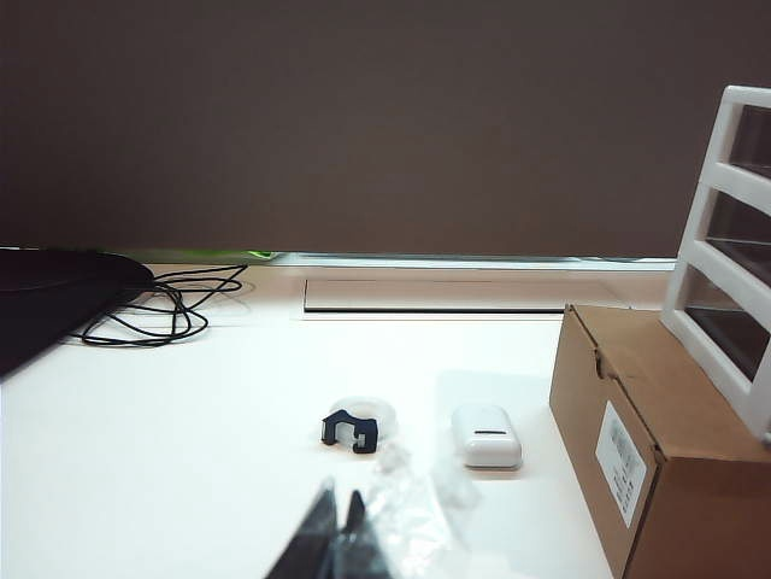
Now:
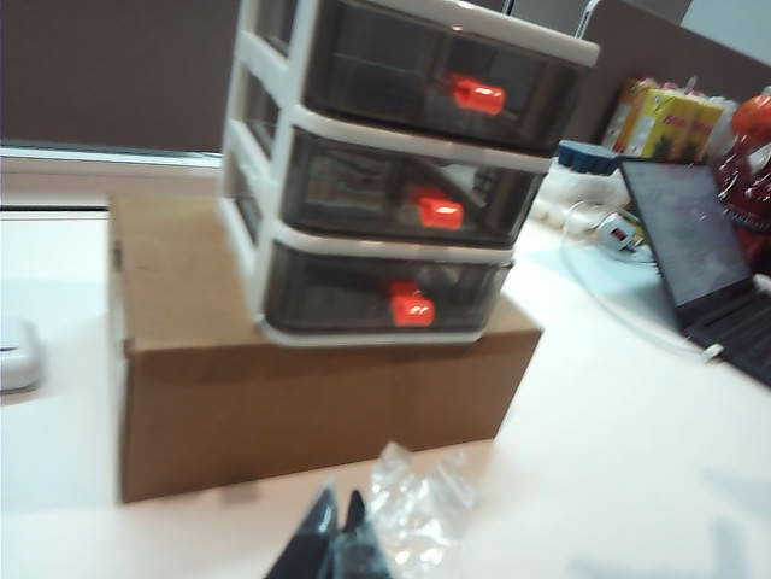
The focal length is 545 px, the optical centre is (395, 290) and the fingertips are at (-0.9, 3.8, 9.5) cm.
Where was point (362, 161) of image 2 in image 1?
out of view
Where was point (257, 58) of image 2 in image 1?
[743, 185]
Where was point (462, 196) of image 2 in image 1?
out of view
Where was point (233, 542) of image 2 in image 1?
out of view
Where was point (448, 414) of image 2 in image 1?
out of view
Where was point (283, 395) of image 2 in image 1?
out of view
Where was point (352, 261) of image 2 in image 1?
out of view
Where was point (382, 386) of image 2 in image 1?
out of view
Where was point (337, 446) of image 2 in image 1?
out of view
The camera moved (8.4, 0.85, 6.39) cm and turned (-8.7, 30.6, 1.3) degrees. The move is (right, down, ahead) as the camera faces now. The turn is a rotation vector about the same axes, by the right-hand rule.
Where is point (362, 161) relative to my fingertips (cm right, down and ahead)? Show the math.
Same point in image 1: out of view, so can't triangulate
Depth: about 23.4 cm
Right of the camera = (x - centre x) * depth / focal length = (362 - 395) * 23.4 / 545 = -1.4 cm
Down from the camera = (y - centre y) * depth / focal length = (161 - 290) * 23.4 / 545 = -5.5 cm
From the fingertips = (right, down, depth) - fingertips = (-1.4, -5.5, 23.4) - (-0.9, 3.8, 9.5) = (-0.5, -9.3, 13.9) cm
Between the fingers? no
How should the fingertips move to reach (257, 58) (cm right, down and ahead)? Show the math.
Same point in image 1: (743, 185)
Lens distortion: small
Corrected for the turn = (743, 185) rotated by (8.7, -30.6, -1.3) degrees = (416, 115)
Parallax in x = 416 - 257 = 159 px
Pixels from centre = 416 - 395 = 21 px
Depth = (focal length * move right - pixels from centre * move ahead) / parallax = (545 * 8.4 - 21 * 6.39) / 159 = (4578 - 134.19) / 159 = 4443.81 / 159 = 27.9 cm
Right of the camera = (x - centre x) * depth / focal length = (257 - 395) * 27.9 / 545 = -7.1 cm
Down from the camera = (y - centre y) * depth / focal length = (58 - 290) * 27.9 / 545 = -11.9 cm
From the fingertips = (right, down, depth) - fingertips = (-7.1, -11.9, 27.9) - (-0.9, 3.8, 9.5) = (-6.2, -15.7, 18.4) cm
Between the fingers? no
